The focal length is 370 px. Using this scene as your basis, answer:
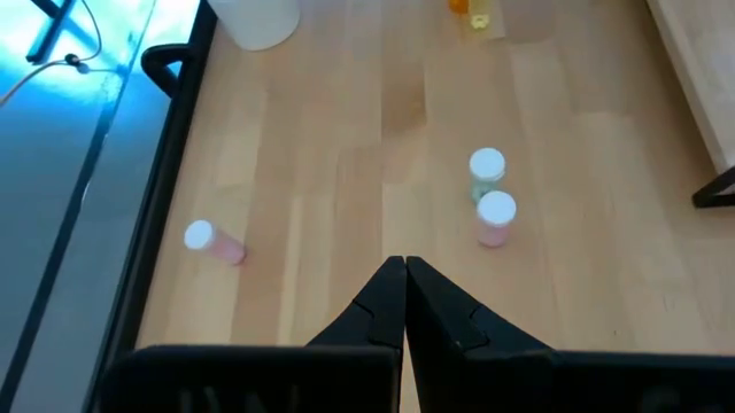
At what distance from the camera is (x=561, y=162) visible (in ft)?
1.107

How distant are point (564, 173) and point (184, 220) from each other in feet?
1.264

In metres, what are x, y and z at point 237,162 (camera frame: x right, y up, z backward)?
(-0.151, 0.055, -0.420)

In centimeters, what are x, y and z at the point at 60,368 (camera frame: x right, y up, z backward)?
(-102.9, -52.5, -121.8)

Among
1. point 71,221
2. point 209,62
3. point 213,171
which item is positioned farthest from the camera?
point 71,221

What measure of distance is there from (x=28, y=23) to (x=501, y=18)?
9.741 ft

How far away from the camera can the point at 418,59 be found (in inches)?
16.70

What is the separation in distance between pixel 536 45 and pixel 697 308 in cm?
28.6

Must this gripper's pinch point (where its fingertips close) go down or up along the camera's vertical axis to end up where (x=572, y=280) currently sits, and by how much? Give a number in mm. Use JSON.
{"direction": "down", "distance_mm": 37}

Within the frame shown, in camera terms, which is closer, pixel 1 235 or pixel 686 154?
pixel 686 154

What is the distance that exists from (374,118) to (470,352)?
366 mm

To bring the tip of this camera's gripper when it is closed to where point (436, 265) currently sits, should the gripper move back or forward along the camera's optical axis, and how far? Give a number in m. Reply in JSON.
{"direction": "forward", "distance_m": 0.214}

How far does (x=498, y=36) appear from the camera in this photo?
412mm

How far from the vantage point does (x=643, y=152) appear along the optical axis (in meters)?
0.325

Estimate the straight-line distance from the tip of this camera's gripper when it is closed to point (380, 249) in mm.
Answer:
232

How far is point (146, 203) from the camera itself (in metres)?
0.398

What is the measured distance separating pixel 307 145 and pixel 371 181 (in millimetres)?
90

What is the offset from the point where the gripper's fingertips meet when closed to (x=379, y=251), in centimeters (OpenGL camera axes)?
(-0.2, -1.9, -23.1)

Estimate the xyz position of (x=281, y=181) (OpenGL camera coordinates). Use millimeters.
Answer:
(-94, 31, -395)

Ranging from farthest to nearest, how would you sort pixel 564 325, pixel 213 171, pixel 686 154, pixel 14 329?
pixel 14 329
pixel 213 171
pixel 686 154
pixel 564 325

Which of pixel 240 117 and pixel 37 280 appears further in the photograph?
pixel 37 280

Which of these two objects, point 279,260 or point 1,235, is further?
point 1,235

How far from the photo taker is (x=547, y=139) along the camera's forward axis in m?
0.349

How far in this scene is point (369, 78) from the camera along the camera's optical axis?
0.428 meters

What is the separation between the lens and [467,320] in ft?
0.221

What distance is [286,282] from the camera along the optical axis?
1.139 feet

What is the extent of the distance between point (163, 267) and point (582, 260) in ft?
1.297
